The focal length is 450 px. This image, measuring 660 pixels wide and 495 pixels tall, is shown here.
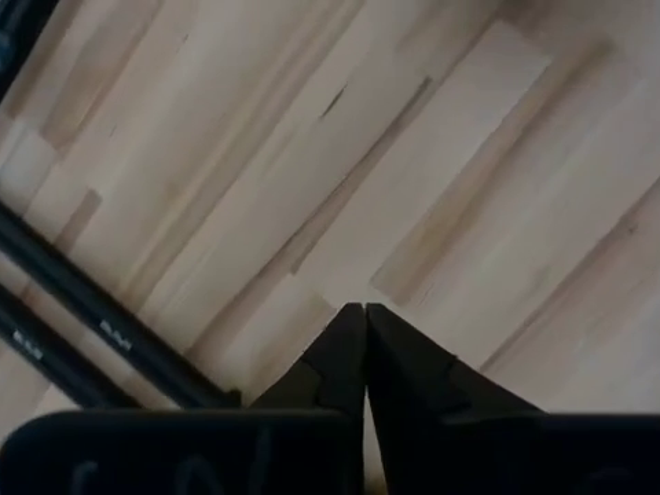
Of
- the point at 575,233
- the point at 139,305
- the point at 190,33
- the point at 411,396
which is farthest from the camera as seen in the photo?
the point at 139,305

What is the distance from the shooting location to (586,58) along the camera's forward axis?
10.38 inches

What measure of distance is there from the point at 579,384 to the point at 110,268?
0.333 metres

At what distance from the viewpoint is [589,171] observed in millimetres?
270

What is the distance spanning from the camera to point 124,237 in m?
0.322

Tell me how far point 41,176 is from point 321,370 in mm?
343

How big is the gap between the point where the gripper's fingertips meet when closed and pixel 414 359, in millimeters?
36

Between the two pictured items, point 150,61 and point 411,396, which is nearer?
point 411,396

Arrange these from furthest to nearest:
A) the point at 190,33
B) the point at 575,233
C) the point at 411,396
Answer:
1. the point at 190,33
2. the point at 575,233
3. the point at 411,396

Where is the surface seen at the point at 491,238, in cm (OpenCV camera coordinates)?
(10.3, -0.6, 28.3)

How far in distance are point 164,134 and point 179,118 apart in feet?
0.050

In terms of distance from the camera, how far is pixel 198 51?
300 millimetres

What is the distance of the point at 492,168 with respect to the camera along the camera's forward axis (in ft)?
0.913

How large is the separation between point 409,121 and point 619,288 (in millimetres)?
167

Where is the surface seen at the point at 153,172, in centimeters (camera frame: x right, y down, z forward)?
(-12.5, -5.3, 31.4)

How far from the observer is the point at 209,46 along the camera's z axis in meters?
0.298

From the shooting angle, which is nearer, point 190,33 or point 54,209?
point 190,33

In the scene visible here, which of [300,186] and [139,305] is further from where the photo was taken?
[139,305]

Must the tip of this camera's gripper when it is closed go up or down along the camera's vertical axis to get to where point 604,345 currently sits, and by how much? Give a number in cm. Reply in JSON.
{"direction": "down", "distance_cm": 4.2}

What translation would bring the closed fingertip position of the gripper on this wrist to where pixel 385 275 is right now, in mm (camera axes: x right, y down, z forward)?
(27, -1, 186)

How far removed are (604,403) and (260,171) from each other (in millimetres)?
270

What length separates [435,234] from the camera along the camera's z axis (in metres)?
0.288

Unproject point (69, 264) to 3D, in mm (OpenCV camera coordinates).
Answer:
(-193, 13, 326)

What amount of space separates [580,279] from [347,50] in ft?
0.678

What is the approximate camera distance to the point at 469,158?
0.917 feet

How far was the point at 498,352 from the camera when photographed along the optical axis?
0.289m

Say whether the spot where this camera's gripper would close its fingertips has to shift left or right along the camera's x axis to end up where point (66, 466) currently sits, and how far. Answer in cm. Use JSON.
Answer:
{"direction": "left", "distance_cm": 3.0}
